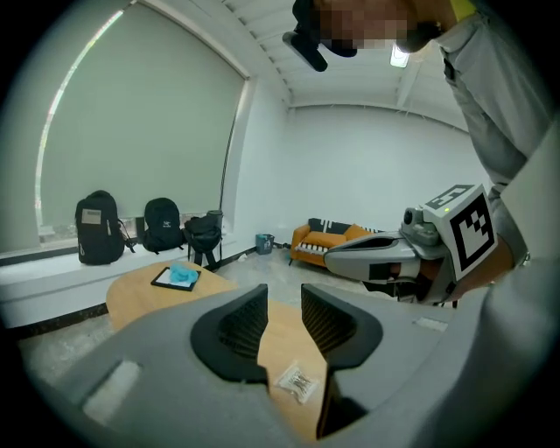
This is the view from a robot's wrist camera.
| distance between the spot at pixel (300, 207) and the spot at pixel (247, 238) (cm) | 106 |
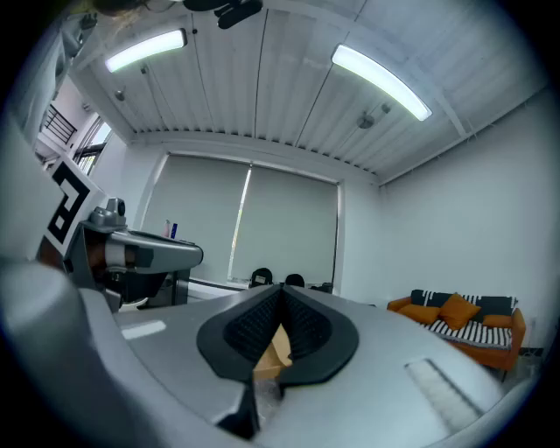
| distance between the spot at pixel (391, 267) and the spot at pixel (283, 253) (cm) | 211 |
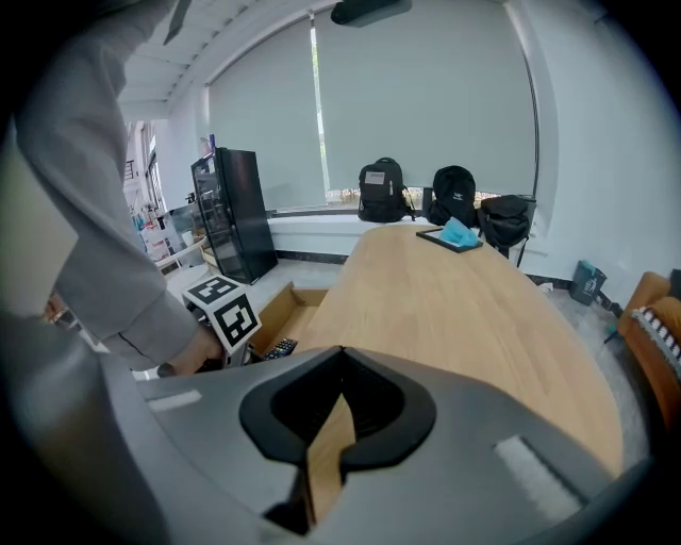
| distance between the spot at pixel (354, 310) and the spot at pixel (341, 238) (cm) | 109 |
